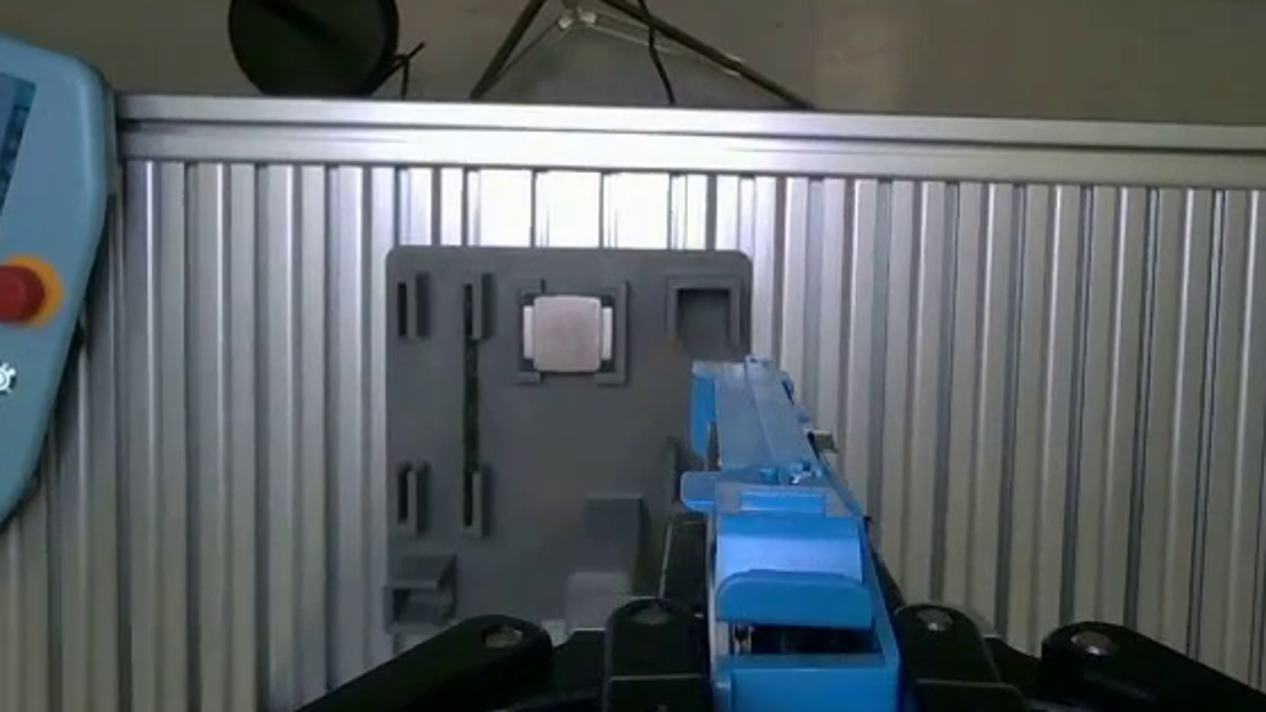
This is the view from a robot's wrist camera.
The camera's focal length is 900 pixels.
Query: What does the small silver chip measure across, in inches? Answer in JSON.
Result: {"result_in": 2.0}
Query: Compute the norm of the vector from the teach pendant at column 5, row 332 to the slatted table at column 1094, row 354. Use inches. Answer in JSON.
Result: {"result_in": 23.8}
